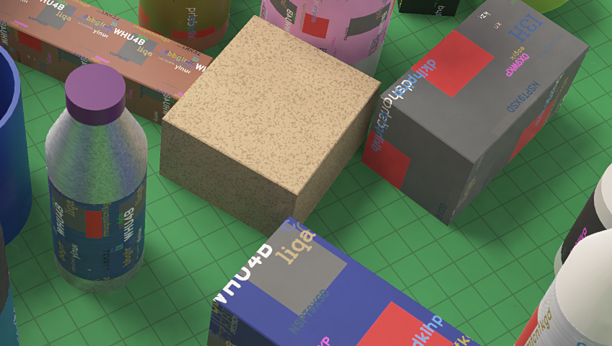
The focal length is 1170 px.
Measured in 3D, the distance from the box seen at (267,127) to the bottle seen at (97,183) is 140 millimetres.
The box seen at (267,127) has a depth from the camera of 717 millimetres.
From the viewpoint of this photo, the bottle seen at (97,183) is 611 millimetres away.
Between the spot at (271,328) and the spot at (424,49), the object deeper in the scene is the spot at (424,49).
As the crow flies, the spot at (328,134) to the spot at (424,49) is 166 millimetres.
